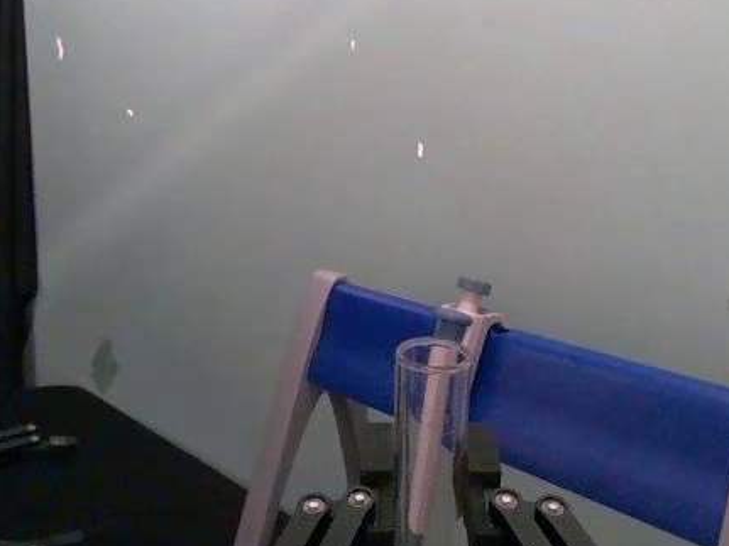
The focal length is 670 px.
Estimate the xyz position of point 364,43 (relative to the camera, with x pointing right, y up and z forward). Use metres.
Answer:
(0.000, 0.192, 0.545)

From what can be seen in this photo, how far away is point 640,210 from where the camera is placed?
408 mm

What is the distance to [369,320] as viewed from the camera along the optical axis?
424 mm

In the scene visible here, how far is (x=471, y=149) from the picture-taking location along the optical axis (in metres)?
0.487

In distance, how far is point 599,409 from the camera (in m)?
0.321

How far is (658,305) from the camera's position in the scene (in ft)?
1.338

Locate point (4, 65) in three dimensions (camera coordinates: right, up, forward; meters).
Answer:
(-0.502, 0.291, 0.932)

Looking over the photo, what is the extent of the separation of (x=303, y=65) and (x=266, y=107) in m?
0.063

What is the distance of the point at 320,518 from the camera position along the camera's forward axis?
0.134 m

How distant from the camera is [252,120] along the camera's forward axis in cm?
65.0

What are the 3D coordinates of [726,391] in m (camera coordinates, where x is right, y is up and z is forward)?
(0.160, -0.052, 0.290)

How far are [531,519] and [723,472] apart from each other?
0.631ft

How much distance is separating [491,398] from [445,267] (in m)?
0.173

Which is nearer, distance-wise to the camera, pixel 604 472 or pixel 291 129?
pixel 604 472

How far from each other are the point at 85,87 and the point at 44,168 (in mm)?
159

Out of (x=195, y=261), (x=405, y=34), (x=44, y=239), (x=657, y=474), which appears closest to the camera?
(x=657, y=474)

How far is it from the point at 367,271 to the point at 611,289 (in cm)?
21.3

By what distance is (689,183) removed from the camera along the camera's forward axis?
387mm

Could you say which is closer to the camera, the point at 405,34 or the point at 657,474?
the point at 657,474

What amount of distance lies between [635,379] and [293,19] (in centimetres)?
44.5

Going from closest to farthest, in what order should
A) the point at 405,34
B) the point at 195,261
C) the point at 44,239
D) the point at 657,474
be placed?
the point at 657,474 < the point at 405,34 < the point at 195,261 < the point at 44,239

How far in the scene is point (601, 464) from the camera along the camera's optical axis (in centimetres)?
31.6

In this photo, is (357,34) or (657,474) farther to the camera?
(357,34)
